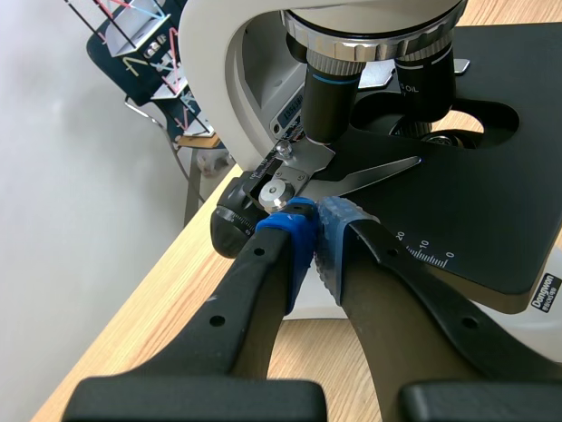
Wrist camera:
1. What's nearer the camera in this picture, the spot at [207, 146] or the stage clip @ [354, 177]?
The stage clip @ [354, 177]
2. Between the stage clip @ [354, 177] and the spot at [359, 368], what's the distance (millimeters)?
199 millimeters
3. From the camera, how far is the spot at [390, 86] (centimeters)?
19.2 centimeters
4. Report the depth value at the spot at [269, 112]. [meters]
0.215 meters
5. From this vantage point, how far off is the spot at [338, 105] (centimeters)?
14.4 centimeters
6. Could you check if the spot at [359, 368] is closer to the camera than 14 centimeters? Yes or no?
No
